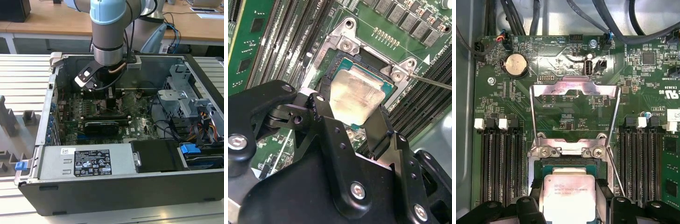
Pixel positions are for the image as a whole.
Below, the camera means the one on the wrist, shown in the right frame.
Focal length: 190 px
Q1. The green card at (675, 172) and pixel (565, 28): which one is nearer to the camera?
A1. Closer: the green card at (675, 172)

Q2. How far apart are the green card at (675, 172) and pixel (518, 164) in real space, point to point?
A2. Straight line: 0.129 m.

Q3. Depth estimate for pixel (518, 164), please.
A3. Depth: 0.163 m.

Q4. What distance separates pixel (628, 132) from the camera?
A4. Pixel (628, 132) sits about 0.167 m away.

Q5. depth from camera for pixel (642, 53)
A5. It's 0.176 m away.

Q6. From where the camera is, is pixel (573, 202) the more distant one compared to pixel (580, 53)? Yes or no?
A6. no

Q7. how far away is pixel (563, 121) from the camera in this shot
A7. Pixel (563, 121) sits about 0.169 m away.

